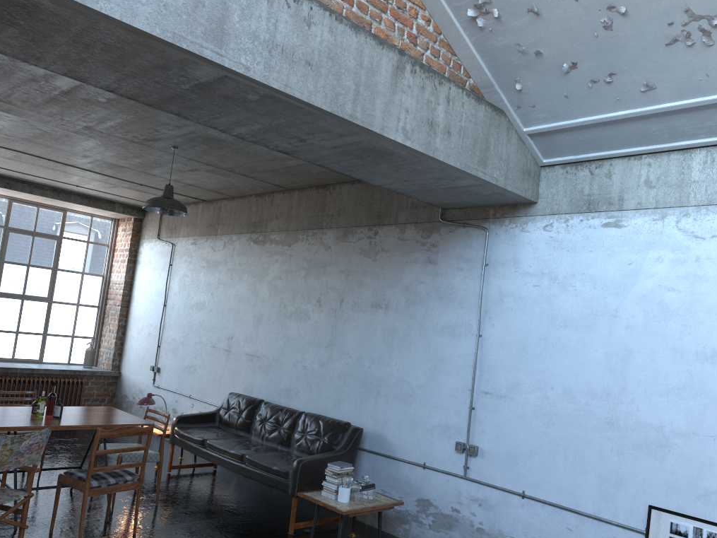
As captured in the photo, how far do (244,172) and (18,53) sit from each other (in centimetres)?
438

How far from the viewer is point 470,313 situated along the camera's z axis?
245 inches

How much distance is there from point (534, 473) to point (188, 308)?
644cm

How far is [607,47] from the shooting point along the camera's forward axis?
452 centimetres

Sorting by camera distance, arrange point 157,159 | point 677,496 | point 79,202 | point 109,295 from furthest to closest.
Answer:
1. point 109,295
2. point 79,202
3. point 157,159
4. point 677,496

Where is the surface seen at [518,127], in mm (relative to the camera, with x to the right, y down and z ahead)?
(1419, -1255, 5565)

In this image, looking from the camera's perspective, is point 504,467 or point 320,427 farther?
point 320,427

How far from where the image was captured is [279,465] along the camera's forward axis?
648 cm

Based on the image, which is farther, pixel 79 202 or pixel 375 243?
pixel 79 202

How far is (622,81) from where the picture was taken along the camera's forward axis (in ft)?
15.5

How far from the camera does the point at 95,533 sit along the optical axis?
5.59 metres

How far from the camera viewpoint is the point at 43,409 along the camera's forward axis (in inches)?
238

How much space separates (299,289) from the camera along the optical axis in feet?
26.9

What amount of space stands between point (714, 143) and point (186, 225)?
809 centimetres

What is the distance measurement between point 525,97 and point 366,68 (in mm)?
1662

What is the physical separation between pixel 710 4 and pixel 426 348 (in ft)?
12.8

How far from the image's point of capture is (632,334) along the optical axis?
16.6ft

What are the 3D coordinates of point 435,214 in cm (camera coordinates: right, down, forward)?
(83, -58, 674)

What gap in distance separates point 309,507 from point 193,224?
17.3 feet

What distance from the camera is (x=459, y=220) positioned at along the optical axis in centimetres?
650

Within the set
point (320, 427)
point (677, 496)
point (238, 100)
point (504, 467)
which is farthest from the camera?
point (320, 427)

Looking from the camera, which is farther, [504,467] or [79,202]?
[79,202]

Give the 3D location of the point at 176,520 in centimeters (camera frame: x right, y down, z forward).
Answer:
(-179, 248, 618)
